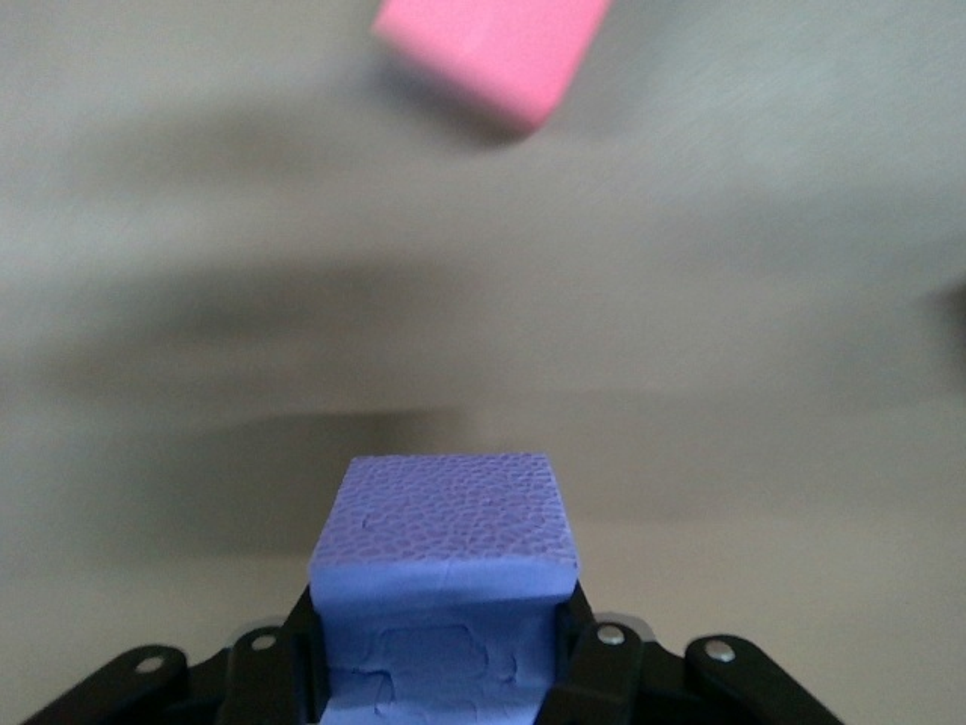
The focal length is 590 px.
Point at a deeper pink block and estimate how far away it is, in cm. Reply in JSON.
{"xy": [510, 53], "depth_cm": 17.5}
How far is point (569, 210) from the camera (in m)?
0.245
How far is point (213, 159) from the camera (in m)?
0.241
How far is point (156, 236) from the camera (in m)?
0.251
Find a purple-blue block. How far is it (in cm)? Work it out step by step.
Position in the image: (444, 565)
Opposite edges: (311, 590), (572, 587)
Size in pixels = sqrt((572 - 311)^2 + (590 - 587)^2) = 261 px
Actual size ≈ 5.4 cm
Distance from the camera = focal length * actual size / size in pixels = 590 * 5.4 / 261 = 12.2 cm
